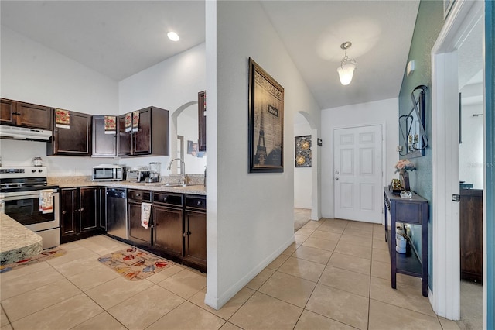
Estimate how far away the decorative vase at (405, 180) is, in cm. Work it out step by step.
Edge pixels: (404, 171), (406, 190)
True size ~ 24.3 cm
Size in the image = sqrt((406 - 404)**2 + (190 - 171)**2) = 19 px
Focal length ~ 200 px
Depth = focal length * true size / size in the image = 200 * 24.3 / 19 = 255.8 cm
